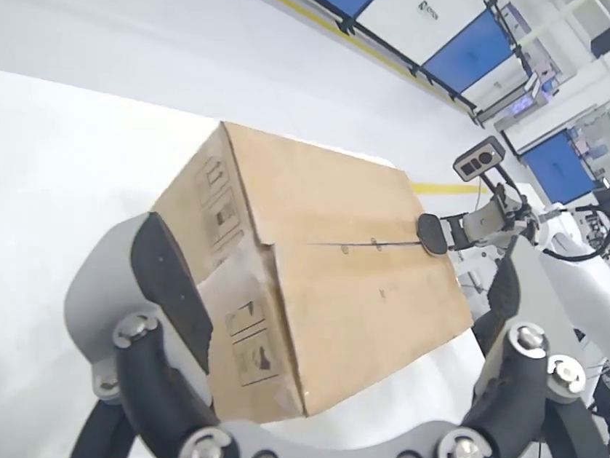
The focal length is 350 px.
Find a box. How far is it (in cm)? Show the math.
Location: (315, 277)
Edge pixels: (273, 135), (353, 394)
Size in the image = sqrt((353 - 273)^2 + (394 - 135)^2) = 271 px
Actual size: about 23.4 cm
Depth = focal length * actual size / size in the image = 350 * 23.4 / 271 = 30.2 cm
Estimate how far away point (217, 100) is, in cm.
152.1
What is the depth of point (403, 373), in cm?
57.5
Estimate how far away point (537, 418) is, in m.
0.068
